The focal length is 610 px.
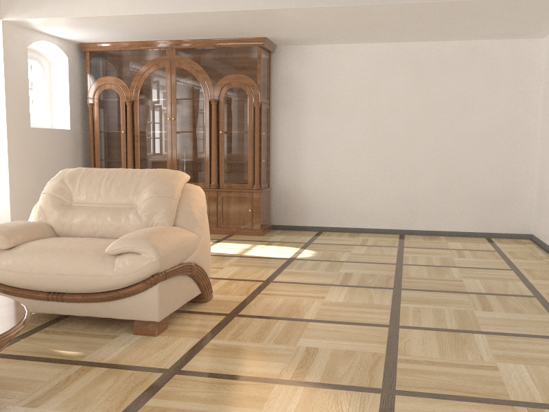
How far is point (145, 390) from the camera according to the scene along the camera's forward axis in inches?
103

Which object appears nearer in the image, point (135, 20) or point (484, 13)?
point (484, 13)

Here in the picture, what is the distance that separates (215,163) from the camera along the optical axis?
7.30 m

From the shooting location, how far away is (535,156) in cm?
708

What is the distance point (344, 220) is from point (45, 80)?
13.1ft

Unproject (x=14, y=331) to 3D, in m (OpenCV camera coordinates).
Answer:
(-0.94, 0.45, 2.19)

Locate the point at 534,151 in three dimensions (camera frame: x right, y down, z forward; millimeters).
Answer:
(3017, -631, 7077)

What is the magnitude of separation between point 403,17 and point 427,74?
4.87 feet

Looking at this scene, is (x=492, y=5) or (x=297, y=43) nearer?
(x=492, y=5)

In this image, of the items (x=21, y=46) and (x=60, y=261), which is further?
(x=21, y=46)

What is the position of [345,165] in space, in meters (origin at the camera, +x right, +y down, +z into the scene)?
(0.88, -0.50, 7.56)

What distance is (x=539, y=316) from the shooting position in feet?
12.6

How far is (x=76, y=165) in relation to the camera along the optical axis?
7.62 meters

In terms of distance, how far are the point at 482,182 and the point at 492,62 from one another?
1397 mm

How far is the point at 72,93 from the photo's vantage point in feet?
24.6

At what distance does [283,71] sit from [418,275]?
356cm

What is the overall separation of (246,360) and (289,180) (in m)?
4.86

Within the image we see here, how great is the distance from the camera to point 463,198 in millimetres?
7294

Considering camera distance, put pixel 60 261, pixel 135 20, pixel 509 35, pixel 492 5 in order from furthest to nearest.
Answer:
pixel 509 35 > pixel 135 20 > pixel 492 5 > pixel 60 261

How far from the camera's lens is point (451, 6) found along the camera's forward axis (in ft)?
17.9

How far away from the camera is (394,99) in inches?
290

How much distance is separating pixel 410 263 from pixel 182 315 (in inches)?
101

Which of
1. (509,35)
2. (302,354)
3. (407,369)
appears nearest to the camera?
(407,369)
